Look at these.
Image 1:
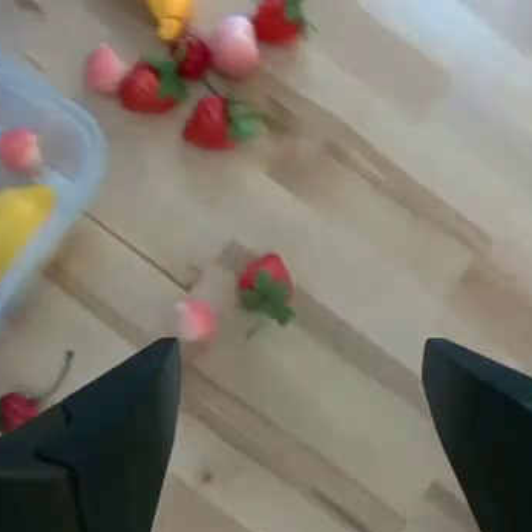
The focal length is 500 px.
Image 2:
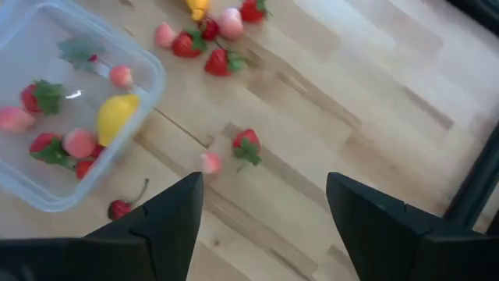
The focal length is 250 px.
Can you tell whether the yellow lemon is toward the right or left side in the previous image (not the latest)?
Left.
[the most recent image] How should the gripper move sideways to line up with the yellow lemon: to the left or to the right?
Left.
